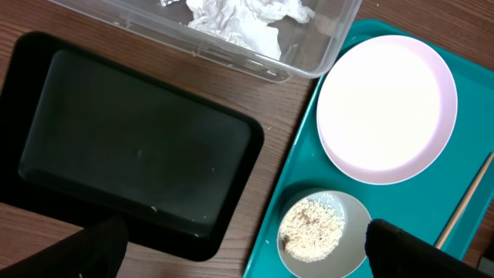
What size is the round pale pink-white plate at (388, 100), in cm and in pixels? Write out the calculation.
Physical span ≈ 18.8 cm
Edges: (387, 35), (387, 184)
Span in the image = 184 - 35 = 149 px
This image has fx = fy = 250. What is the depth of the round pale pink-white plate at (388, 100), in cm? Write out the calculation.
Distance = focal length × physical span / span in the image = 250 × 18.8 / 149 = 31.5 cm
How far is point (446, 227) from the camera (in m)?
0.370
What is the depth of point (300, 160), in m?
0.333
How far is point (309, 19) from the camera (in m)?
0.292
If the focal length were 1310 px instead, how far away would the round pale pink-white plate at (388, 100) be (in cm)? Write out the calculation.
Distance = focal length × physical span / span in the image = 1310 × 18.8 / 149 = 165.3 cm
